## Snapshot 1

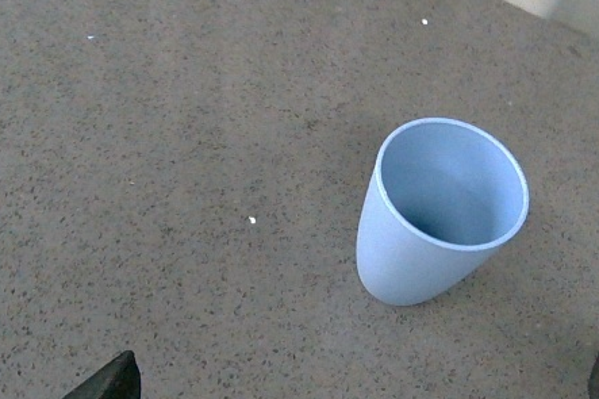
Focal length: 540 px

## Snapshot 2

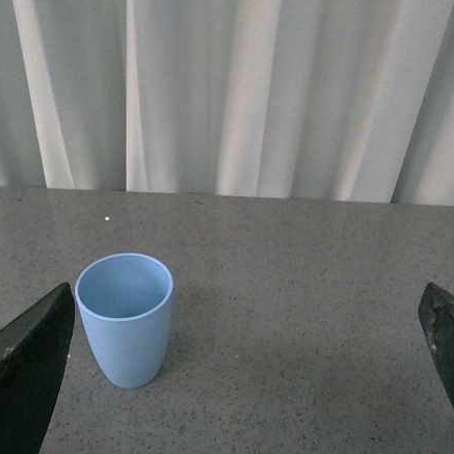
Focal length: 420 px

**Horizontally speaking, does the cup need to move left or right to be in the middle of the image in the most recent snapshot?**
right

